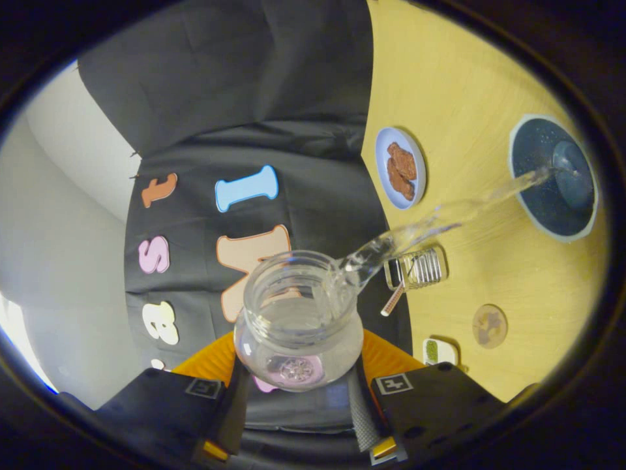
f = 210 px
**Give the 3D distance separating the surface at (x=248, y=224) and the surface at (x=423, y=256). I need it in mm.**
636

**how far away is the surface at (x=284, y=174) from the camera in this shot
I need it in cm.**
84

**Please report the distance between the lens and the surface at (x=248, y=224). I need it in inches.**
31

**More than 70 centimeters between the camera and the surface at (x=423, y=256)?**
No

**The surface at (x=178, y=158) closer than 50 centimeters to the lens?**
No

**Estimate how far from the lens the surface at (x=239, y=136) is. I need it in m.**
0.95

